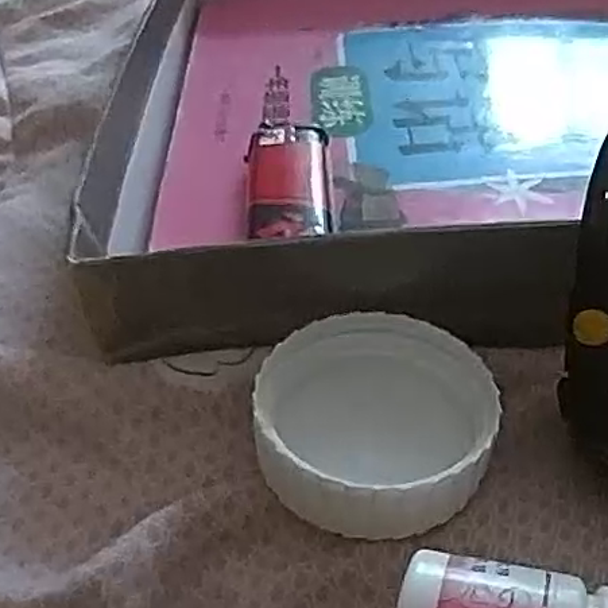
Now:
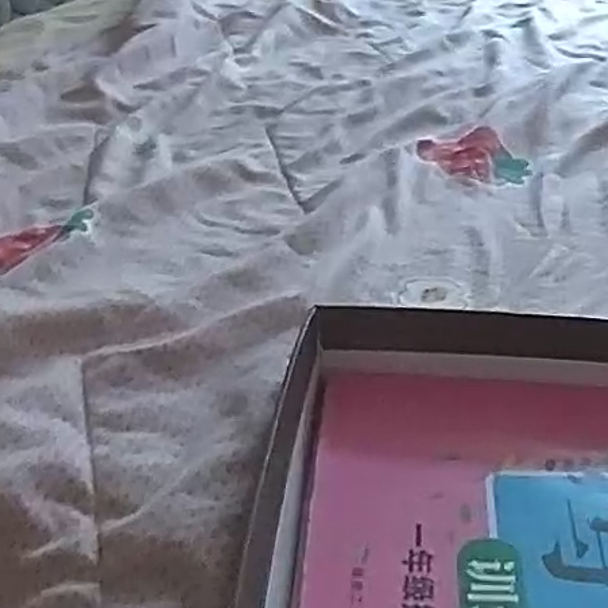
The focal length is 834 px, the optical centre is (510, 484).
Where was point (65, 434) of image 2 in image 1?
out of view
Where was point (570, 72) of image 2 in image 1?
out of view
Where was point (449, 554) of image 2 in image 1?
[303, 77]
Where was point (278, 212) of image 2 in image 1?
out of view
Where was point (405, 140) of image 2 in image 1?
out of view
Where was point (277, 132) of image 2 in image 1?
out of view
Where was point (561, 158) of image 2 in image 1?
out of view
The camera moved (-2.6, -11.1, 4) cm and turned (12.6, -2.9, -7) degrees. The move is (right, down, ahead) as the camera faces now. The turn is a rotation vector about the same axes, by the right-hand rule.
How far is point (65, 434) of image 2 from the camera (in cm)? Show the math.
In image 1: out of view, so can't triangulate
Estimated depth ≈ 25.9 cm
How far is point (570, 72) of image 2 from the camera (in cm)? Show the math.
In image 1: out of view, so can't triangulate
Estimated depth ≈ 59.5 cm
